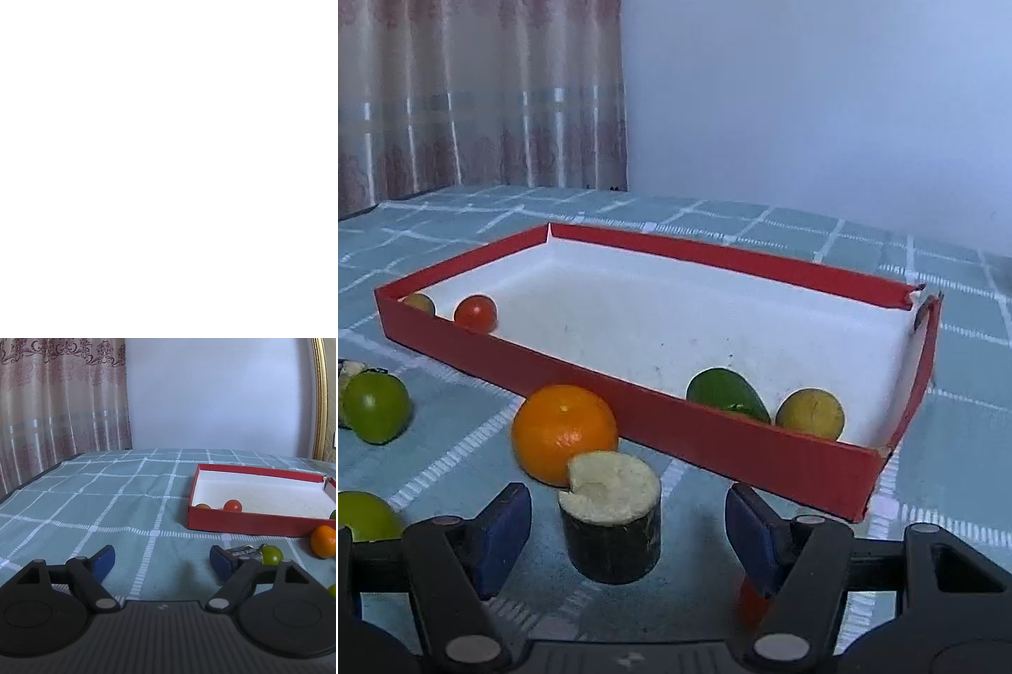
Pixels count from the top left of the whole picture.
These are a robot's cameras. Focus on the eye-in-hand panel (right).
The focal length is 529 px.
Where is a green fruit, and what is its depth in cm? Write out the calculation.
Location: (726, 394)
Edges: (691, 380), (761, 400)
Apparent size = sqrt((761 - 691)^2 + (400 - 380)^2) = 73 px
Actual size: about 3.2 cm
Distance from the camera = focal length * actual size / apparent size = 529 * 3.2 / 73 = 23.2 cm
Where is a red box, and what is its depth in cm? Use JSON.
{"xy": [635, 396], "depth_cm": 21.5}
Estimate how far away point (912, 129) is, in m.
0.854
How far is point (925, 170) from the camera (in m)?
0.872
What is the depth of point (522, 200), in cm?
70.3
